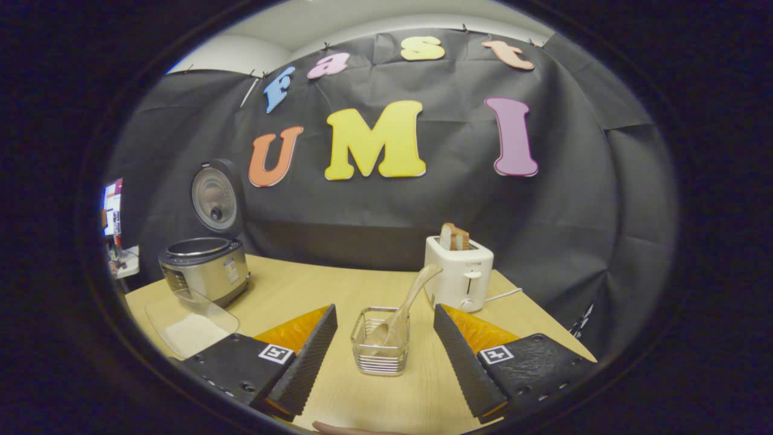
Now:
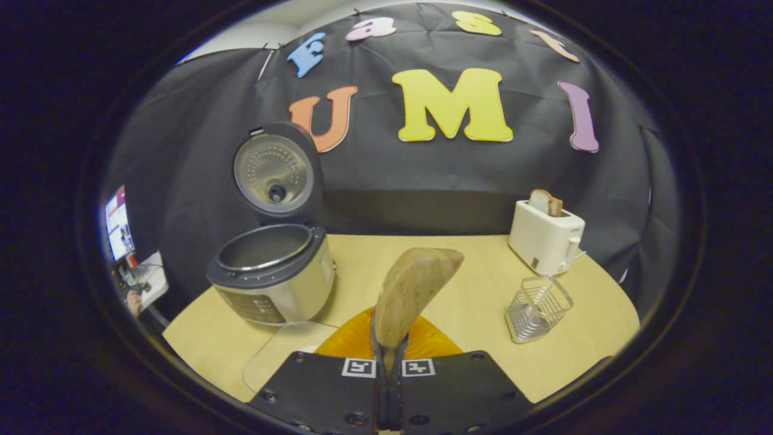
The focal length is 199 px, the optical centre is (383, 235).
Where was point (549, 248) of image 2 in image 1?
[442, 284]
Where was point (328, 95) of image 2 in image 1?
[282, 134]
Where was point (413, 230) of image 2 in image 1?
[332, 262]
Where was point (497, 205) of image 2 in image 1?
[412, 240]
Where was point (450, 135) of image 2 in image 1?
[366, 173]
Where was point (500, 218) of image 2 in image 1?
[415, 254]
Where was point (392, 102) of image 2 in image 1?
[325, 142]
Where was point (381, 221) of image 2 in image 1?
[307, 251]
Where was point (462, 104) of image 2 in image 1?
[379, 142]
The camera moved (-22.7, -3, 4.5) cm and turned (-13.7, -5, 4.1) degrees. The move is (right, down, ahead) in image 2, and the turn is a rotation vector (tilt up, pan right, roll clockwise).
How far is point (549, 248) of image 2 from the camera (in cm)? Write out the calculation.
In image 1: (442, 284)
Lens distortion: too large to triangulate
Estimated depth ≈ 34.5 cm
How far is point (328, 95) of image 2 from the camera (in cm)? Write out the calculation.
In image 1: (282, 134)
Lens distortion: too large to triangulate
Estimated depth ≈ 56.3 cm
